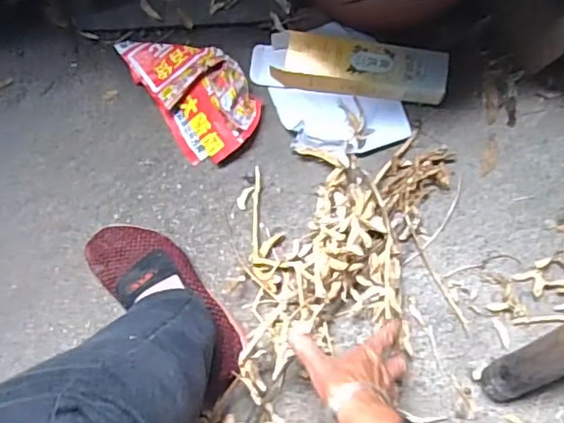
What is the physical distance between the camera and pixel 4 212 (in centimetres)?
73.9

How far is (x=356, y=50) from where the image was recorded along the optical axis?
0.69m

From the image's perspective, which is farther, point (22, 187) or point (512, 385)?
point (22, 187)

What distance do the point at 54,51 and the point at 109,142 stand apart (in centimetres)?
14.1

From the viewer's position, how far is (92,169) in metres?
0.74

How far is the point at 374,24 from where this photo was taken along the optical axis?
727 millimetres

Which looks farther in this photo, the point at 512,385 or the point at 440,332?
the point at 440,332

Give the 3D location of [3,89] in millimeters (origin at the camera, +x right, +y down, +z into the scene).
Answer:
(-361, -159, 751)

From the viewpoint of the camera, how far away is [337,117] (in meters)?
0.70

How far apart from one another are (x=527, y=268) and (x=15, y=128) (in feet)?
2.17

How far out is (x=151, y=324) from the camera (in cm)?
49.0

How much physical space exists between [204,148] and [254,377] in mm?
283

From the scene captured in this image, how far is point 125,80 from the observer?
0.75 metres

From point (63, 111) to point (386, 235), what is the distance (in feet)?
1.44

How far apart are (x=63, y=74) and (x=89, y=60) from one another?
40 mm

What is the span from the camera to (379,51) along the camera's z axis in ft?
2.25

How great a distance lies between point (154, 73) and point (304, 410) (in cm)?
44.9

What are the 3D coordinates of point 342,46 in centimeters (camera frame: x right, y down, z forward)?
(7.2, -19.7, 69.1)

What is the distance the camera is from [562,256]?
2.207 feet

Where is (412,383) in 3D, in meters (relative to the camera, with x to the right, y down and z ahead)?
(0.156, 0.205, 0.694)
